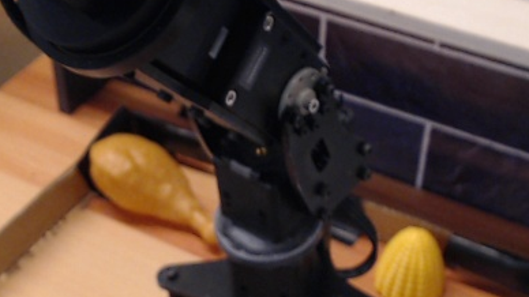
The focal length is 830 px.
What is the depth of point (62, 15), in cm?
16.6
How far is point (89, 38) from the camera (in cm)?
18.0
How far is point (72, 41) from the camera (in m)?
0.182
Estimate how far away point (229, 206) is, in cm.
29.5
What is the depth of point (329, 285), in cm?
33.9
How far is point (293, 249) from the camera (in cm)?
29.3
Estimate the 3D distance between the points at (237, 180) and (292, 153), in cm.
3.4
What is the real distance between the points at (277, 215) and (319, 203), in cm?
1.5
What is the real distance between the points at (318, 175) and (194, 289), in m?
0.094
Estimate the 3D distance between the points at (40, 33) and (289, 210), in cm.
12.0
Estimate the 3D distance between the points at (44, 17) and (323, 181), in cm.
11.9
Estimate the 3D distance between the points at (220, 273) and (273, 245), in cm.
6.1
